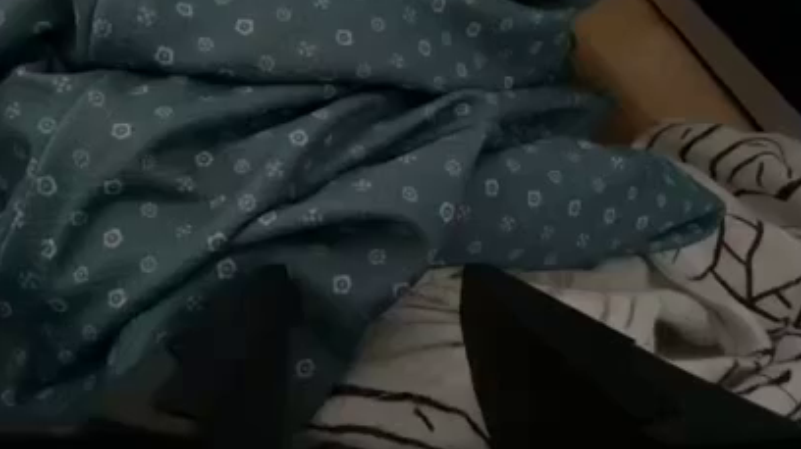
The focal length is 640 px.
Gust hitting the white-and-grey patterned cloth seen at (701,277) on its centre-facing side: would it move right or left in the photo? right
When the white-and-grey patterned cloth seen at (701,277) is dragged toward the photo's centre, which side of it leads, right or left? left
